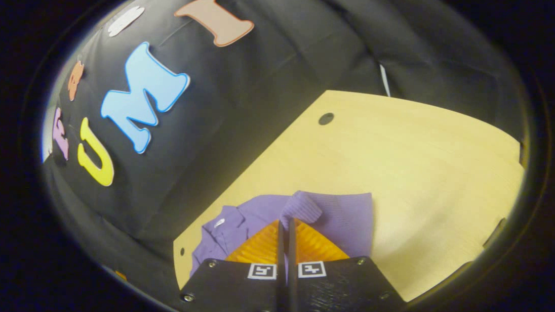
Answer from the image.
What's the z-distance of the desk @ [416, 166] from the camera? Round it.
0.19 m.
How much distance lies between the surface at [194, 203] and the sleeve @ [345, 221], point to point? Round it.
0.59 m.
Quick check: how far is the surface at [325, 175] from the surface at [171, 145]? Round it.
0.48 m.
Estimate the distance from the camera to the sleeve @ [345, 221]. Round it.
0.18 m.
farther from camera: the pale button @ [219, 223] or the surface at [325, 175]?
The pale button @ [219, 223].
